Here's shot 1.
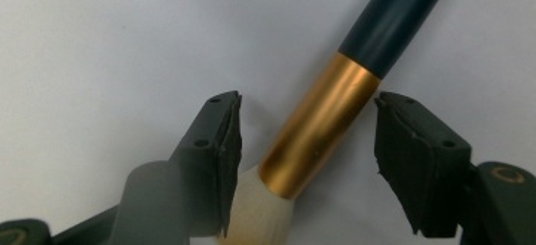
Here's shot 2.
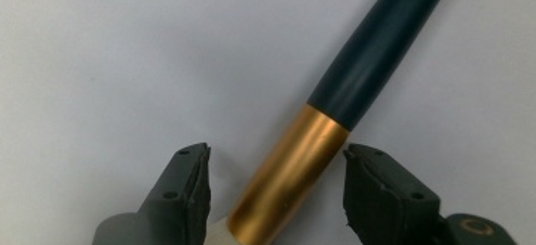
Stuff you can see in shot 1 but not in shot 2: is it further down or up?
down
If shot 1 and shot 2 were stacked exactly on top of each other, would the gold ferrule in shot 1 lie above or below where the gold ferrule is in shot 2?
above
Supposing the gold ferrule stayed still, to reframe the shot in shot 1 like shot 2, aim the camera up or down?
up
